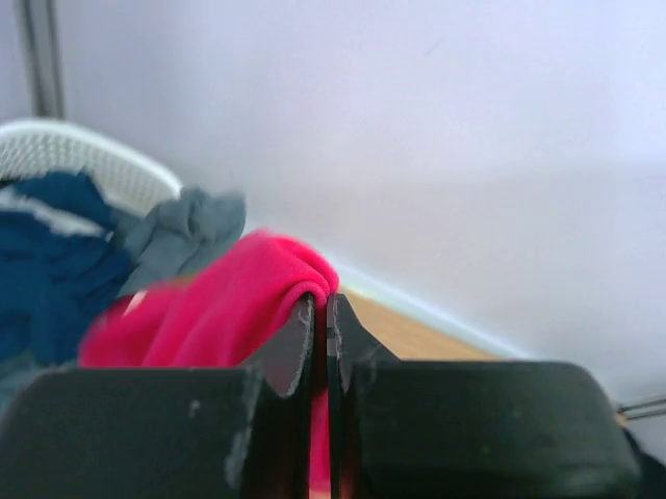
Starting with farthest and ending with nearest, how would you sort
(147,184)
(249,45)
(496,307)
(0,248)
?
1. (496,307)
2. (147,184)
3. (249,45)
4. (0,248)

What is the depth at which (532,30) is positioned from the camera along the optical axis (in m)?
0.368

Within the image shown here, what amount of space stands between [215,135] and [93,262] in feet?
0.737

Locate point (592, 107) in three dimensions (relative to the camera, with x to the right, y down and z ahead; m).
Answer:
(0.261, -0.146, 0.408)

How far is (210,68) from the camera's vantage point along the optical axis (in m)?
0.469

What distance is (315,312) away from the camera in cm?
13.1

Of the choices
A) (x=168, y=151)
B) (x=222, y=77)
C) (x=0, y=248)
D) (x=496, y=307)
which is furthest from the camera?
(x=496, y=307)

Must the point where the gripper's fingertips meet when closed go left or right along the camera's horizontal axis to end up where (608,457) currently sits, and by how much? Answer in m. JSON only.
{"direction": "right", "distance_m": 0.024}

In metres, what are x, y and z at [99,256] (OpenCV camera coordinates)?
(-0.254, 0.005, 0.439)

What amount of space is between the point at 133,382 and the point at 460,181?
52.1 cm

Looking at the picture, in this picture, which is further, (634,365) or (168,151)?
(634,365)

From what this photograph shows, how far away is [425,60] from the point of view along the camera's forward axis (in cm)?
41.0

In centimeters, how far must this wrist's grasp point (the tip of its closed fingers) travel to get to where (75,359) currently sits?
34.6

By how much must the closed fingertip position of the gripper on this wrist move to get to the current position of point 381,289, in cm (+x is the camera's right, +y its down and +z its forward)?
(8.5, 4.7, 55.9)

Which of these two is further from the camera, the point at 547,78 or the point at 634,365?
the point at 634,365

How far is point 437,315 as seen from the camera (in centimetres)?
73.6

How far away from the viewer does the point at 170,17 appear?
1.419 ft

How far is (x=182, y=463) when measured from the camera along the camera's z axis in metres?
0.029

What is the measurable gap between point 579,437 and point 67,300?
44.5 cm

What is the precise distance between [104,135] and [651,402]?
3.669 feet

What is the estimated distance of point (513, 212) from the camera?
0.533 meters

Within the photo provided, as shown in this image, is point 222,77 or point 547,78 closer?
point 547,78

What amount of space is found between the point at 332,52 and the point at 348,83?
3.7 cm

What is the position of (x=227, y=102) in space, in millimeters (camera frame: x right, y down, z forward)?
(-131, -184, 500)

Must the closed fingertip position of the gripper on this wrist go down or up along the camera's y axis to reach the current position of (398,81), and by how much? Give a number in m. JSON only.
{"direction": "up", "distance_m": 0.200}

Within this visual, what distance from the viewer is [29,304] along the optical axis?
1.180 ft

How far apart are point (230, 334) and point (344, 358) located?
2.74 inches
